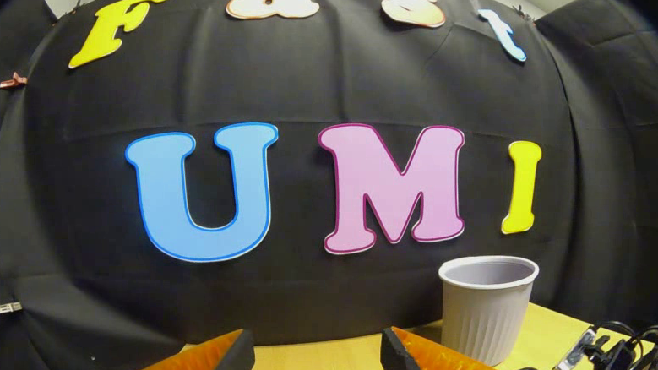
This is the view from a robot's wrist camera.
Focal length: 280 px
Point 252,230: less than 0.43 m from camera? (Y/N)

N

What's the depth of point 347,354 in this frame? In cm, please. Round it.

58 cm

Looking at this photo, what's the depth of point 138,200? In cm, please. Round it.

51 cm

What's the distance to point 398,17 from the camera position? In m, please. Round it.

0.59 m

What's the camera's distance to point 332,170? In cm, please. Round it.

58 cm

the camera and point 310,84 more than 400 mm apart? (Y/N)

Y

